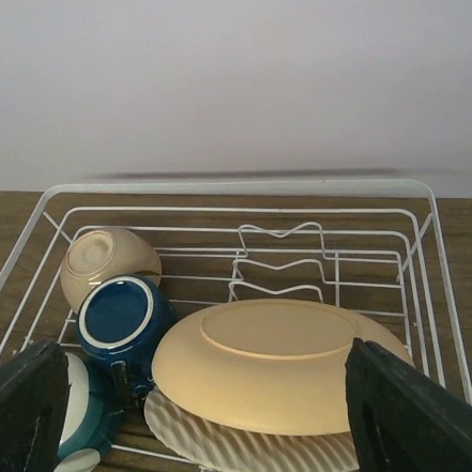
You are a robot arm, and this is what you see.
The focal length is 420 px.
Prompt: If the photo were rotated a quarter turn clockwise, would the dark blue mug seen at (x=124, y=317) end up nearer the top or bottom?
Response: top

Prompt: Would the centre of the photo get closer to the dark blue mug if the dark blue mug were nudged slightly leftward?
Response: no

